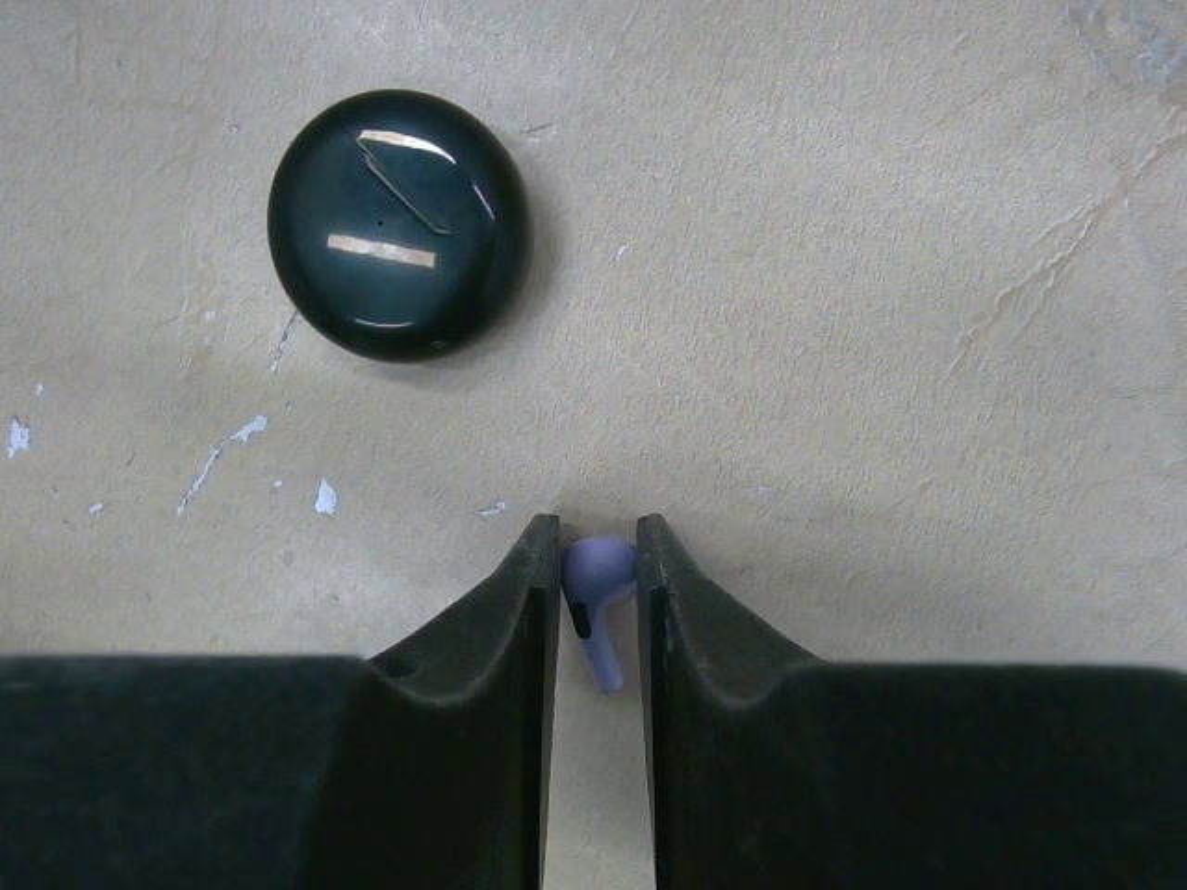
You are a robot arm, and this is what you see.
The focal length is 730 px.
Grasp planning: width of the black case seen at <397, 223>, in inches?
1.8 in, roughly.
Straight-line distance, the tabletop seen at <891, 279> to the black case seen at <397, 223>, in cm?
~9.4 cm
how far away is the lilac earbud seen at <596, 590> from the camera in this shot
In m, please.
Roughly 0.144 m.
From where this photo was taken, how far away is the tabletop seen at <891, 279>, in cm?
The camera is 14.3 cm from the tabletop seen at <891, 279>.
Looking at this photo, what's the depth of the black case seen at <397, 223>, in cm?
12.7 cm, roughly.
